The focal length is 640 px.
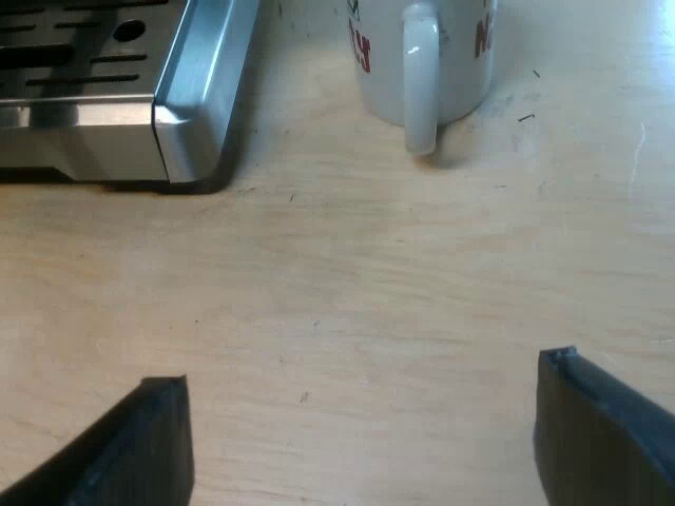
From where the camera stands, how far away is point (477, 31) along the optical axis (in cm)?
32.5

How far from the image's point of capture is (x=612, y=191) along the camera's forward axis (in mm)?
333

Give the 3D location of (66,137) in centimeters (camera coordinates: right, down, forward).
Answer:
(-14.5, -6.6, 33.8)

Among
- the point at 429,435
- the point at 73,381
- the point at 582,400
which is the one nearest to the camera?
the point at 582,400

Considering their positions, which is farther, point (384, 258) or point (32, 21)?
point (32, 21)

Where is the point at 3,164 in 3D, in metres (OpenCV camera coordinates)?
(-0.193, -0.056, 0.365)

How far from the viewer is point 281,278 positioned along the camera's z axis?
329mm

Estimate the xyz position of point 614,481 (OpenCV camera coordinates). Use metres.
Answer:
(0.035, 0.028, 0.086)

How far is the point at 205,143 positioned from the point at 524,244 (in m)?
0.174

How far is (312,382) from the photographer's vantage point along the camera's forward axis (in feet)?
0.973

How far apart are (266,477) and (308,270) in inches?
4.10

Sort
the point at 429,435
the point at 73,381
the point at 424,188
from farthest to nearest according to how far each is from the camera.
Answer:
the point at 424,188
the point at 73,381
the point at 429,435

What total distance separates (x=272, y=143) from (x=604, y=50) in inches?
8.13

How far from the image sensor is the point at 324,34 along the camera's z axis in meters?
0.429

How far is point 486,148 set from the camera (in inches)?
14.16

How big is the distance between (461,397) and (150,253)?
18.1cm

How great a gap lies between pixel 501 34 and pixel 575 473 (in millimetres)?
363

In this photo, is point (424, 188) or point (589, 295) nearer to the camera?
point (589, 295)

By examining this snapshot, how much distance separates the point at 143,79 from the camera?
0.337 meters

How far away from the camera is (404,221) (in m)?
0.339

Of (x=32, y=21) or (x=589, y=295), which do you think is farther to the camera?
(x=32, y=21)

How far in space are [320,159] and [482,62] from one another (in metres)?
0.103

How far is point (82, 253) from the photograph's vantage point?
355 millimetres
